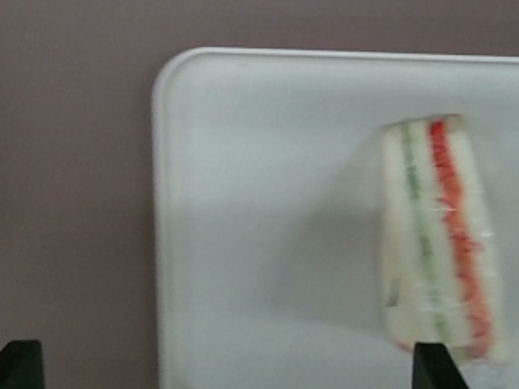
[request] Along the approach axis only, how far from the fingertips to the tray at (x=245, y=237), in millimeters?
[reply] 243 mm
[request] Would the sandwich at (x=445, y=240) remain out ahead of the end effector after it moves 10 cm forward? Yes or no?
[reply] yes
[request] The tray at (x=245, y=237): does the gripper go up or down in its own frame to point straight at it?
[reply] down
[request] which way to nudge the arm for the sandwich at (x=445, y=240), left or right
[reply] right
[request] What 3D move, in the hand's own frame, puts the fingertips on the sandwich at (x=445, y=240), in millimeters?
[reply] right: 101 mm / down: 26 mm / forward: 170 mm
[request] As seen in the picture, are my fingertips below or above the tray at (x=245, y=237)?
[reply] below
